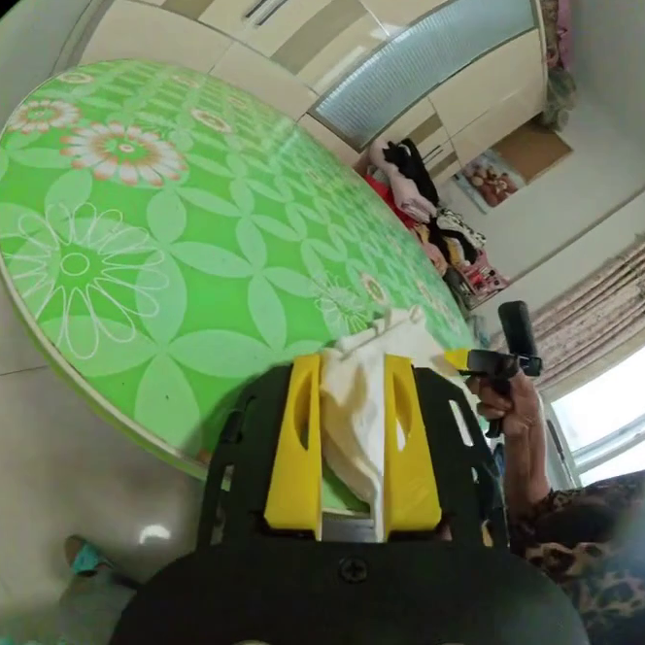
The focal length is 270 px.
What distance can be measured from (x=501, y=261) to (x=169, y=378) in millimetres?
2528

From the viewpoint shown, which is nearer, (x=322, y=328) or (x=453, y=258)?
(x=322, y=328)

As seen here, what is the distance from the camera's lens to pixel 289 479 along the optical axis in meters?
0.066

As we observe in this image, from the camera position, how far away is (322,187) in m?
0.533

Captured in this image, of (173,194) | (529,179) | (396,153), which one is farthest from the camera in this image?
(529,179)

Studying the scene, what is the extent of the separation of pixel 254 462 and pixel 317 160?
2.542 ft

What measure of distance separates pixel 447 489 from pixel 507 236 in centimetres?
257.5

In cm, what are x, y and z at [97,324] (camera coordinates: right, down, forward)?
(-11.7, -0.3, 11.5)

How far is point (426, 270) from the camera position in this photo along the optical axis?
850 mm

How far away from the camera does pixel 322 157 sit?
29.88 inches

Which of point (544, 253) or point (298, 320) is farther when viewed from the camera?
point (544, 253)

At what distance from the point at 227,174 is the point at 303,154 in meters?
0.398

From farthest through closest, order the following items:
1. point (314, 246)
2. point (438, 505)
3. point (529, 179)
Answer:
point (529, 179)
point (314, 246)
point (438, 505)

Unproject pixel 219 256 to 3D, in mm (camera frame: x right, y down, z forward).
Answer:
(-82, -53, 207)

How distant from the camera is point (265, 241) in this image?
0.267 metres

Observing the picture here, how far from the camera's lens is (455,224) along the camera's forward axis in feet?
5.918

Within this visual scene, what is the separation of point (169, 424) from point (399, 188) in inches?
59.90

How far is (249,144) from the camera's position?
1.329ft

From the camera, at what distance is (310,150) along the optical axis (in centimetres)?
71.3

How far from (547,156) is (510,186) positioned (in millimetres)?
482

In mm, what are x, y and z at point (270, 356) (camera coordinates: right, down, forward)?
(-36, 23, 187)

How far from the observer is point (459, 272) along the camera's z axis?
80.73 inches

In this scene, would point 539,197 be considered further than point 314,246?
Yes
